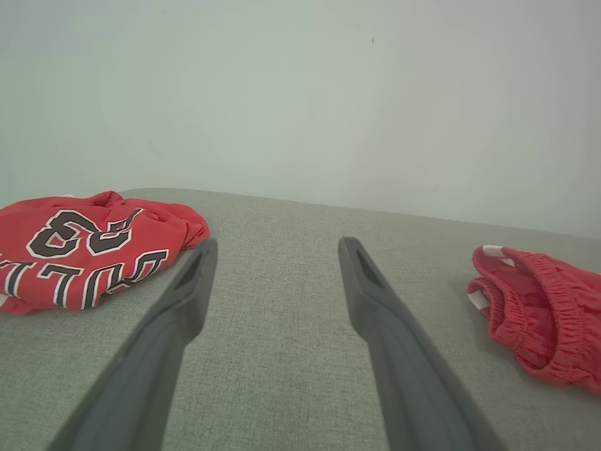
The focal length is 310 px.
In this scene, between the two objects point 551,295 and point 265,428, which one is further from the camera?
point 551,295

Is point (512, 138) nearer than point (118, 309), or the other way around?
point (118, 309)

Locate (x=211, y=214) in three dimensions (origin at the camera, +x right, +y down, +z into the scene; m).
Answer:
(-0.119, -0.015, 0.396)

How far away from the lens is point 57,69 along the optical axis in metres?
0.534

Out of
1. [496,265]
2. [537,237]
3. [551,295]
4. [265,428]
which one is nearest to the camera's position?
[265,428]

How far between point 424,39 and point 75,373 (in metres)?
0.643

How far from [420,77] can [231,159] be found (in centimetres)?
37.3

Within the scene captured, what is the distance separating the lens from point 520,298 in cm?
24.6

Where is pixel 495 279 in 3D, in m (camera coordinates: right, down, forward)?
(0.162, 0.045, 0.262)

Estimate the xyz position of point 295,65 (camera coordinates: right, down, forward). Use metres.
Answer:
(-0.010, -0.280, 0.541)

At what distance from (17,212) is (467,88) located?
67.4 centimetres

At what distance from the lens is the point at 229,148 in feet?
1.967

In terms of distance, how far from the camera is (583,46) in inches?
20.87

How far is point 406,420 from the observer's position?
6.0 centimetres

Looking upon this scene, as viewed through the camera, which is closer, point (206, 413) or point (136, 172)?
point (206, 413)

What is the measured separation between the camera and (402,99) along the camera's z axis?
56.6cm

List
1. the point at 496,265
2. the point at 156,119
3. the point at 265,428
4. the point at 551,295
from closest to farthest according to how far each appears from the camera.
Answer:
the point at 265,428 < the point at 551,295 < the point at 496,265 < the point at 156,119

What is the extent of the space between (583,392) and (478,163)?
0.477 metres

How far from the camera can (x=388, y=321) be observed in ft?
0.252

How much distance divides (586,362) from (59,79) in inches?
32.81

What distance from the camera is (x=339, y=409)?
0.192 m

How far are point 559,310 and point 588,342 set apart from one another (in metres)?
0.027

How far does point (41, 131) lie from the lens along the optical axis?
0.582 m
